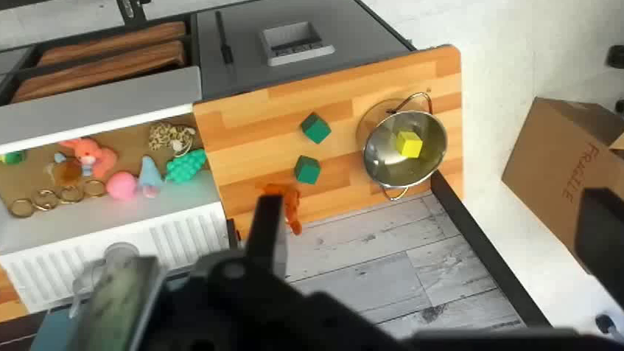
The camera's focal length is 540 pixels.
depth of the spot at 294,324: 4 in
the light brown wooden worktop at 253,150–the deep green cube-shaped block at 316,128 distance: 4 in
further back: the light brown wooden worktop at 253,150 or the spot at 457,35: the spot at 457,35
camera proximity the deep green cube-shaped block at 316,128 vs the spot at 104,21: the deep green cube-shaped block at 316,128
